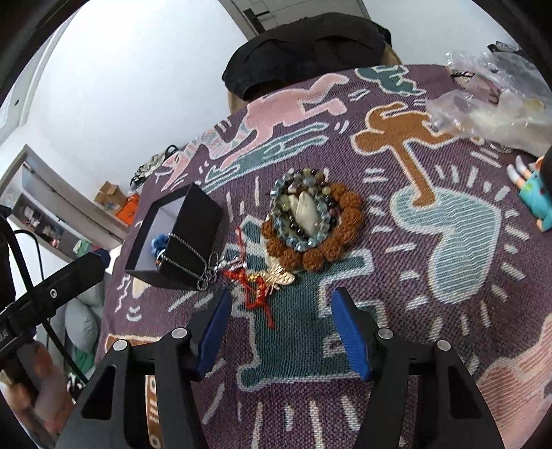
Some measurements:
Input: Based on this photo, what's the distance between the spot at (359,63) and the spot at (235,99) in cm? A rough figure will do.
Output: 35 centimetres
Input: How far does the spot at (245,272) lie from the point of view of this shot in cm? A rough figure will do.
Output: 21 centimetres
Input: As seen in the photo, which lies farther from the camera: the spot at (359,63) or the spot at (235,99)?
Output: The spot at (235,99)
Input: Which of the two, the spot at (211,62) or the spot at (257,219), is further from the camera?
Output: The spot at (211,62)
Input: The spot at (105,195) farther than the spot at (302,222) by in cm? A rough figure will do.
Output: 163 centimetres
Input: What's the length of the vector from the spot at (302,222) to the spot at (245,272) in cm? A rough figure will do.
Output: 8 centimetres
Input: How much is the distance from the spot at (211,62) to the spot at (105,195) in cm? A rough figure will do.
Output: 187 centimetres
